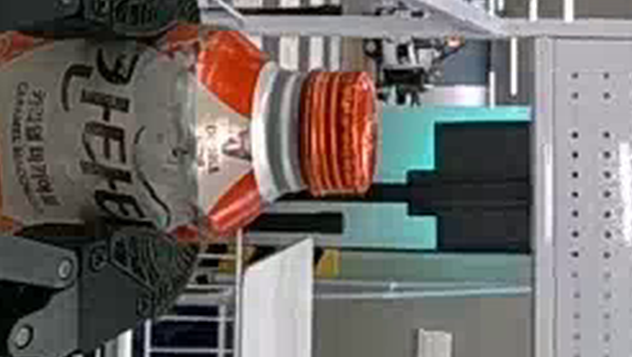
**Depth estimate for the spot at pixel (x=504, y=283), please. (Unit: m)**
About 2.018 m.

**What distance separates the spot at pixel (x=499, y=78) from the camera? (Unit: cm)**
It's about 757.2 cm away.

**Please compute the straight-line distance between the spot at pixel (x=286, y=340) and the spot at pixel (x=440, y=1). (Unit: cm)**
They're about 120.5 cm apart.

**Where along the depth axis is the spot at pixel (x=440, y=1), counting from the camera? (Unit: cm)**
Close to 36.6 cm.

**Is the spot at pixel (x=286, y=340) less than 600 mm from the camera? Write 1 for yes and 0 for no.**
0

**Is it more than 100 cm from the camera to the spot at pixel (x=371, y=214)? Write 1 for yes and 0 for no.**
1

